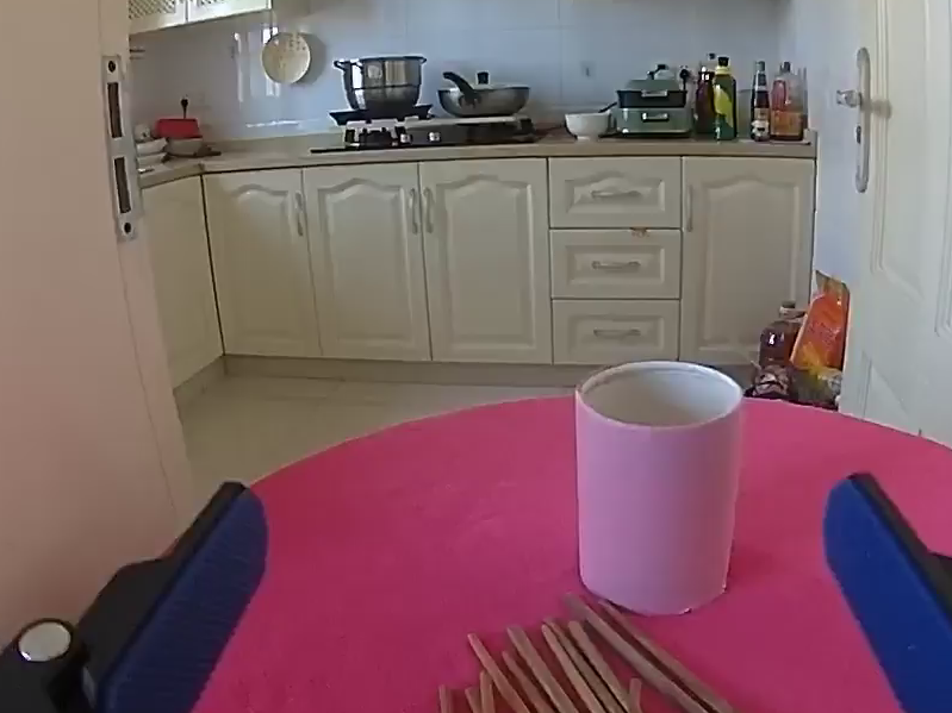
**Question:** Using depth, how far is the pink cup near <659, 487> from the pink table near <347, 562>? Reply in plain English.
**Answer:** They're about 19.0 centimetres apart.

**Question:** is the pink cup near <659, 487> over 4.4 centimetres wide
**Answer:** Yes.

**Question:** i need the depth for the pink table near <347, 562>
Reply in plain English.
**Answer:** Around 39.1 centimetres.

**Question:** So how far away from us is the pink cup near <659, 487> in this picture? Reply in plain English.
**Answer:** Roughly 32.5 centimetres.

